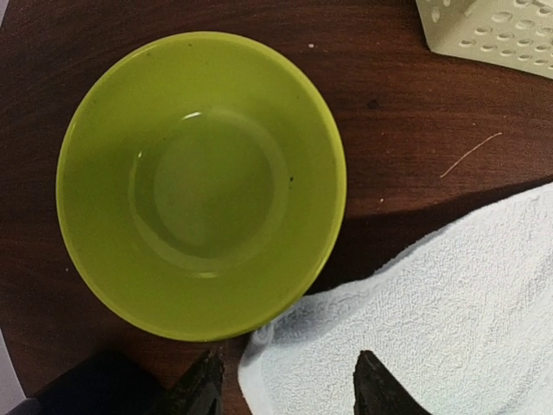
### What's the camera's distance to the spot at 261,390?
(A) 14.8 centimeters
(B) 7.4 centimeters
A

### distance camera the spot at 42,187
(A) 25.8 centimeters
(B) 14.7 centimeters
B

### I'd like the distance from the camera to the spot at 40,150.
(A) 20.6 centimeters
(B) 10.3 centimeters
(C) 14.6 centimeters
C

### Estimate how far from the lens the spot at 365,288 is.
(A) 14.4 centimeters
(B) 6.9 centimeters
(C) 29.8 centimeters
A

